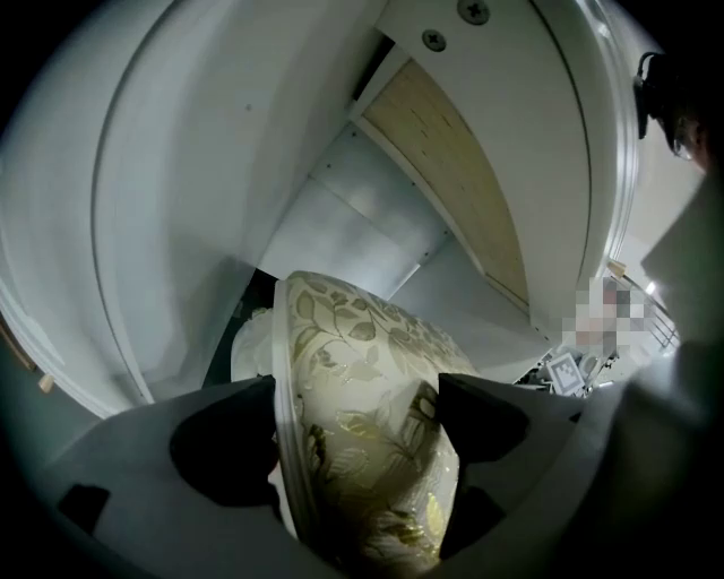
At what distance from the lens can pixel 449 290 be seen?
1.971ft

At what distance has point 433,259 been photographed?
72.0cm

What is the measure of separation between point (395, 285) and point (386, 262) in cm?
14.2

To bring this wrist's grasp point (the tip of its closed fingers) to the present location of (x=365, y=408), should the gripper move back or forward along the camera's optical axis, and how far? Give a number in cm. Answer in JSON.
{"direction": "back", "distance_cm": 2.5}

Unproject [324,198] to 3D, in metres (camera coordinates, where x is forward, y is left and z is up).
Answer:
(0.519, 0.119, 0.315)

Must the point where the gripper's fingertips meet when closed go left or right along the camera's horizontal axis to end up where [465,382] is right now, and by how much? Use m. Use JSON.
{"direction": "right", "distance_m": 0.047}

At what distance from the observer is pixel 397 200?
564 millimetres

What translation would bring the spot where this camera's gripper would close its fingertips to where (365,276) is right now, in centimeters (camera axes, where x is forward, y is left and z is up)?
(64.2, -1.9, 12.6)

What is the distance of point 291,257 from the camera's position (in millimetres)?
628

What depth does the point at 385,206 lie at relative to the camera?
1.871 feet

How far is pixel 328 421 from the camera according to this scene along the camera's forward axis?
7.4 centimetres

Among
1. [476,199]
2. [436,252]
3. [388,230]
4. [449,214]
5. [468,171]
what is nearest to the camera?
[468,171]

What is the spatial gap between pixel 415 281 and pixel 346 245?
1.146ft

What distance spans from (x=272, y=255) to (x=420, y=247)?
1.999 feet

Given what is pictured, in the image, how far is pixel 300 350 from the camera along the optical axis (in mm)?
94

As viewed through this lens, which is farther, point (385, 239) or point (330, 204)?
point (385, 239)

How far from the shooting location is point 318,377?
86mm

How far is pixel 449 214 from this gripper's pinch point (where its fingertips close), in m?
0.372

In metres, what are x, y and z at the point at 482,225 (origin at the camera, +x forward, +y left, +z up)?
(0.261, -0.224, 0.123)

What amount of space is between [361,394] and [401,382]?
1.12 inches

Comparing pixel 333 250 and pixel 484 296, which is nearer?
pixel 484 296

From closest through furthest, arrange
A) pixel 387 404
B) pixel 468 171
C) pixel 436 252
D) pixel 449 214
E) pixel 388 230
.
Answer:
pixel 387 404 < pixel 468 171 < pixel 449 214 < pixel 388 230 < pixel 436 252

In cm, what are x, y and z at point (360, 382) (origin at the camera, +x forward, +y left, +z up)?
(9.2, 0.0, -5.2)

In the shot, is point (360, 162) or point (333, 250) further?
point (333, 250)

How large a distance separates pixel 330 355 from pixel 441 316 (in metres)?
0.585

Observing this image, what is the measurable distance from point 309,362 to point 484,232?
1.180 feet

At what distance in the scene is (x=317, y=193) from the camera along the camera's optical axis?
0.505 metres
